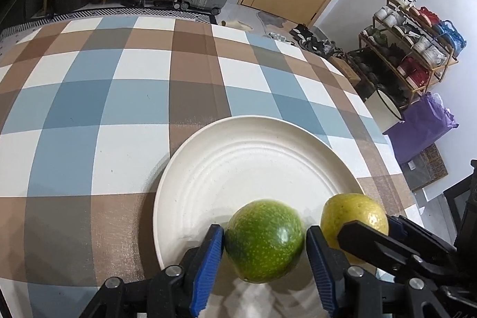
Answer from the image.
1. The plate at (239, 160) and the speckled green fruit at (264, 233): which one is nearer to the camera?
the speckled green fruit
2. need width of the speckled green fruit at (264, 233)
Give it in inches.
Best guess: 1.7 in.
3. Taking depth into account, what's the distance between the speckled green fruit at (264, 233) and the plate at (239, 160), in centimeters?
Roughly 9.1 cm in a straight line.
